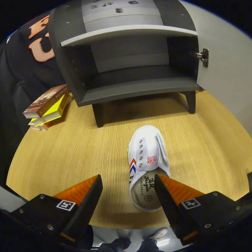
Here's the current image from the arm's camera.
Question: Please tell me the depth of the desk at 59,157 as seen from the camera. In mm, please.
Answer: about 316 mm

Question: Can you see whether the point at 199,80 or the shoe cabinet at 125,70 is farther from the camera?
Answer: the shoe cabinet at 125,70

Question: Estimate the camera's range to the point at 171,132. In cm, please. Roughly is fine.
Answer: about 31 cm

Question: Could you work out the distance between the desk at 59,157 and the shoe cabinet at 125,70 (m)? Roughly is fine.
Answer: about 0.46 m

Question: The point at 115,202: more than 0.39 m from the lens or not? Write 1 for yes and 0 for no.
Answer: 0

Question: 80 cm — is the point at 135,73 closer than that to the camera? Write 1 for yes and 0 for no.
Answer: 1

